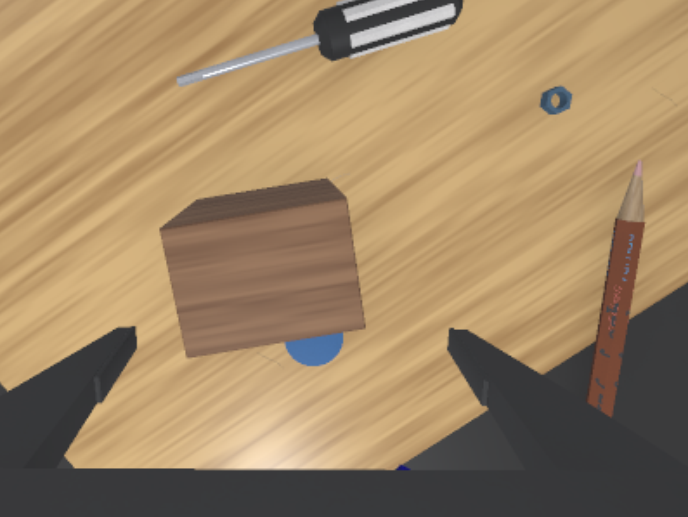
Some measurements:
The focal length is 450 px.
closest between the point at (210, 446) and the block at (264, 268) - the block at (264, 268)
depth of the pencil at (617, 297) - 204mm
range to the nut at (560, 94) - 184mm
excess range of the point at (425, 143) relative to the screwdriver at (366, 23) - 34mm
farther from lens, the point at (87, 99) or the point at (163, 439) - the point at (163, 439)
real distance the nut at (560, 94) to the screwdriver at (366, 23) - 87mm
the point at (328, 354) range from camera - 180mm
